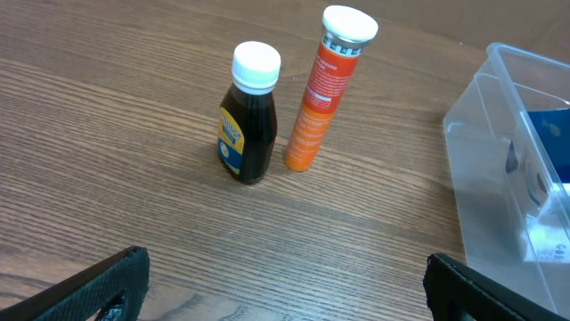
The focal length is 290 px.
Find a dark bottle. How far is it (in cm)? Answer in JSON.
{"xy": [248, 119], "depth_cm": 19.9}
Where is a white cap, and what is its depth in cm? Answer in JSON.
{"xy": [256, 65], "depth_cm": 17.2}
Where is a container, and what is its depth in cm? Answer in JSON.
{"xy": [511, 194], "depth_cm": 21.8}
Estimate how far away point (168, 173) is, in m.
0.242
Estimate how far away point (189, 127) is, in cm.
27.8
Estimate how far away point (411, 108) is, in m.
0.375
